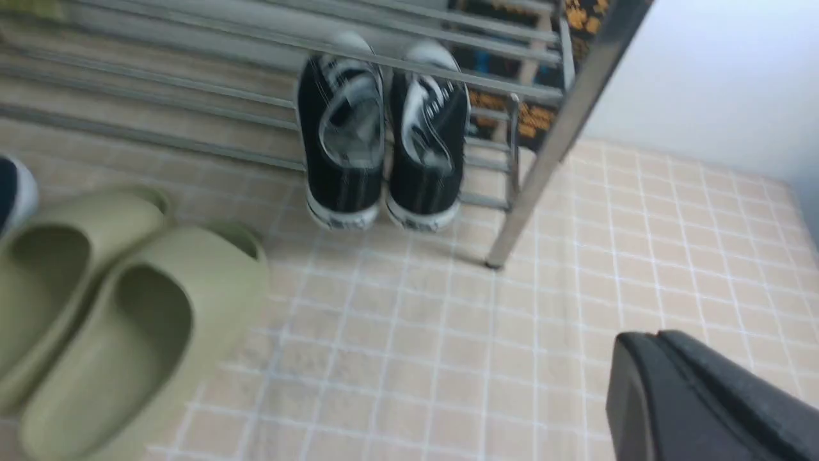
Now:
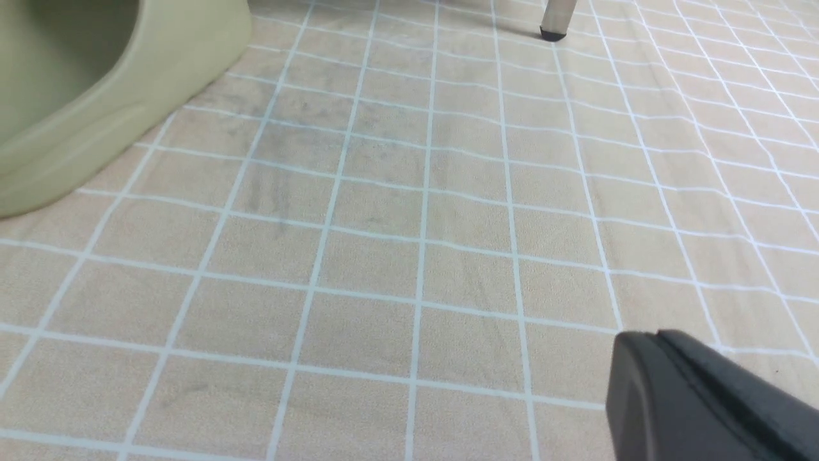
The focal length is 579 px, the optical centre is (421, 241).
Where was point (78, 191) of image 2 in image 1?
[146, 447]
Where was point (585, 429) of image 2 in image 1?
out of view
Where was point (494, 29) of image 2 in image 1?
[450, 260]
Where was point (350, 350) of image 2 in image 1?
out of view
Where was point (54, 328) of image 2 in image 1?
out of view
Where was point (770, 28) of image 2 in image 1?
[684, 234]
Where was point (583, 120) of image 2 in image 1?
[497, 360]
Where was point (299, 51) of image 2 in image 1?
[301, 299]
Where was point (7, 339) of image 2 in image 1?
out of view
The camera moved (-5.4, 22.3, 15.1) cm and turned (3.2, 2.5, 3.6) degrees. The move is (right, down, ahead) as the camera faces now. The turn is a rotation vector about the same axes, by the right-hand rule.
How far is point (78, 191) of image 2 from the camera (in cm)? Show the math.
Same point in image 1: (146, 447)
Lens distortion: small
With the camera's turn undone = (146, 447) rotated by (-3.2, -2.5, -3.6) degrees = (123, 508)
Shift in y = 508 - 191 = 317 px
Pixels from centre = 508 - 241 = 267 px
Depth = (focal length × move down - pixels from centre × move ahead) / shift = (579 × 22.3 - 267 × 15.1) / 317 = (12911.7 - 4031.7) / 317 = 8880 / 317 = 28.0 cm
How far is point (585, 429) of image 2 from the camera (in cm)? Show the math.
Same point in image 1: out of view, so can't triangulate
Estimated depth ≈ 23.7 cm
